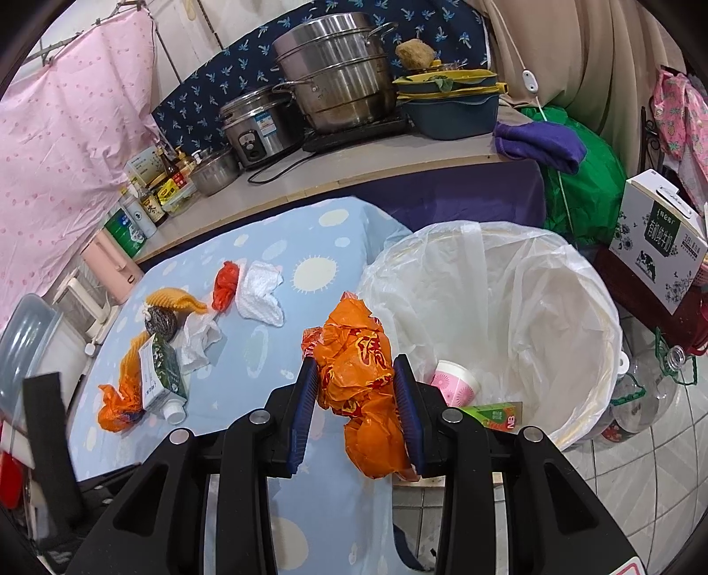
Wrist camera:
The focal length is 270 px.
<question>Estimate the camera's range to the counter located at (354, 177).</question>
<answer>18.9 inches</answer>
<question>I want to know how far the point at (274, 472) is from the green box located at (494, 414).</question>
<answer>14.5 inches</answer>
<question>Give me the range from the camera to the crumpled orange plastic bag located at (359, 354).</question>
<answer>4.4 inches</answer>
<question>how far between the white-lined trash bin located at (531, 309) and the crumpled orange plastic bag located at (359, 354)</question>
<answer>10.9 inches</answer>
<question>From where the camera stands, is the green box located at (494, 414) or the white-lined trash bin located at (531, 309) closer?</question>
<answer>the white-lined trash bin</answer>
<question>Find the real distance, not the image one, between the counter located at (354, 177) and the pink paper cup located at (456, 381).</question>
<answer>15.6 inches</answer>
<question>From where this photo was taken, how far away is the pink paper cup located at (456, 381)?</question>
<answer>15.1 inches</answer>
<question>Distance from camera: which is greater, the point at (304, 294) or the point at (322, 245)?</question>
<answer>the point at (322, 245)</answer>
